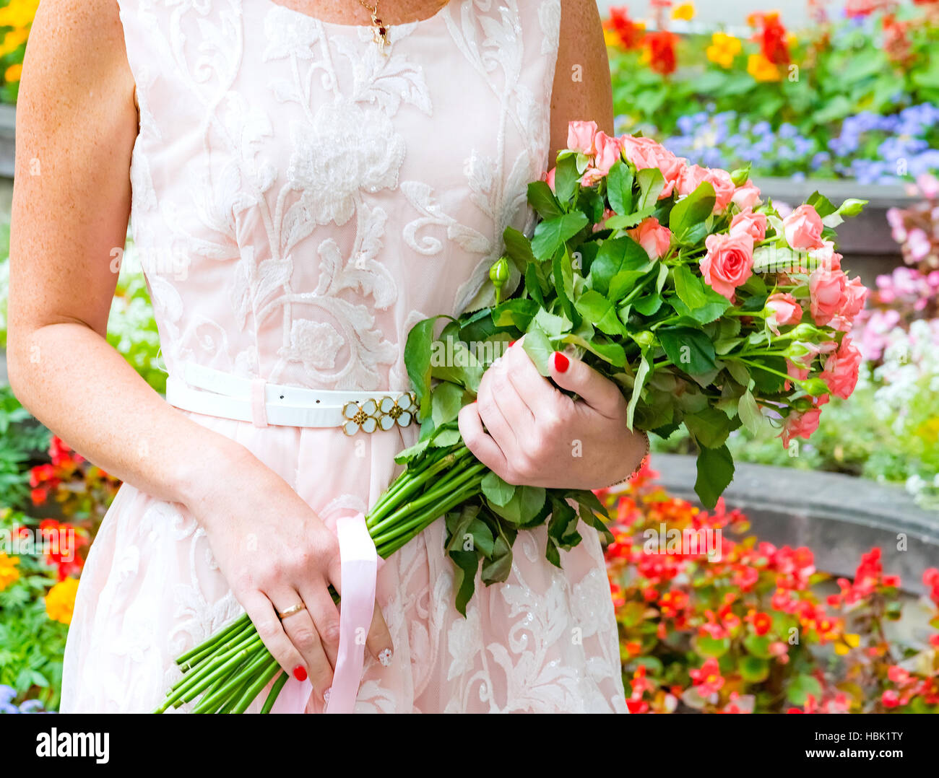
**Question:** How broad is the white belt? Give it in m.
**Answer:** 0.03

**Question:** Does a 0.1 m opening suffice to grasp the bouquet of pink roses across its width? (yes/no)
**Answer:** no

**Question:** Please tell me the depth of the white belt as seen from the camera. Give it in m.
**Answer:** 1.05

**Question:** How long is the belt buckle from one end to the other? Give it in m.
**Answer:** 0.06

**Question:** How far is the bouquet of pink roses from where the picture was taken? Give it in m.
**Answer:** 0.99

